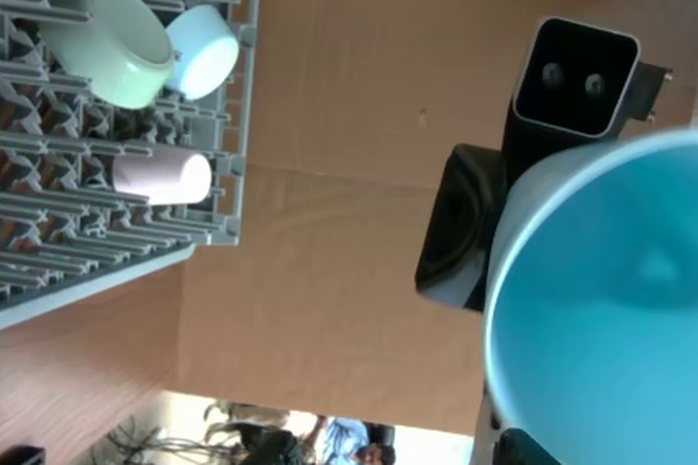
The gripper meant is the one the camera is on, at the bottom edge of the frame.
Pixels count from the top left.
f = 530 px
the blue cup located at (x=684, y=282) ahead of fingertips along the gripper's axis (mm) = 63
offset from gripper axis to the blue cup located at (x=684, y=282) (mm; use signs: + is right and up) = 82, 2
